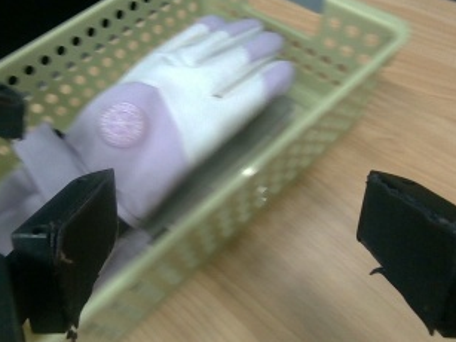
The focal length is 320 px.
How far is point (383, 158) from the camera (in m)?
0.243
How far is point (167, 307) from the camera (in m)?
0.212
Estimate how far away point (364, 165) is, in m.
0.243
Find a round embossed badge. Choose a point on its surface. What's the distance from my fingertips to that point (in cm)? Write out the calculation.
Where the fingertips would meet: at (231, 194), depth ≈ 11.2 cm
Round embossed badge: at (122, 119), depth ≈ 20.1 cm
Ahead = object depth − fingertip depth = 20.1 − 11.2 = 8.9 cm
Right of the fingertips ≈ -6.1 cm
Down from the fingertips ≈ -4.1 cm
Total distance = √(ahead² + right² + down²) = √(8.9² + (-6.1)² + (-4.1)²) = 11.5 cm
